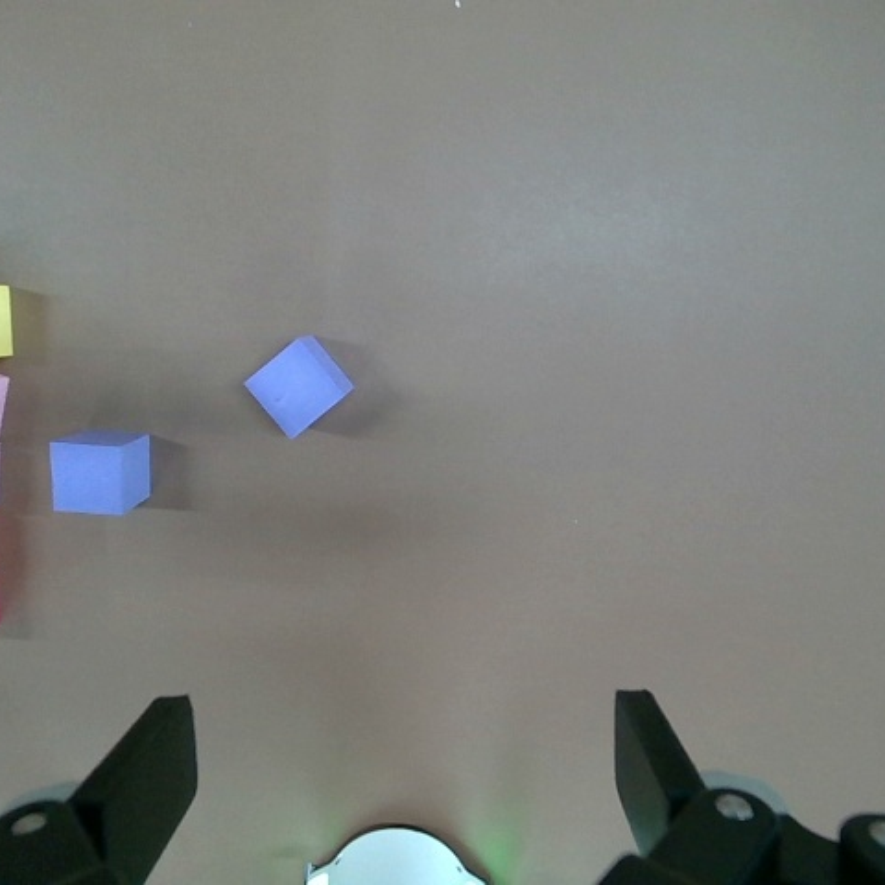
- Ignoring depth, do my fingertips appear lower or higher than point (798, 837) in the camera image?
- higher
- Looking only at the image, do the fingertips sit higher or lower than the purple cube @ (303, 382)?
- lower
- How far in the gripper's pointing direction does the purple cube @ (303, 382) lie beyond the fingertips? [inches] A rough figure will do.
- ~17 in
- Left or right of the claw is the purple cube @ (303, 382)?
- left
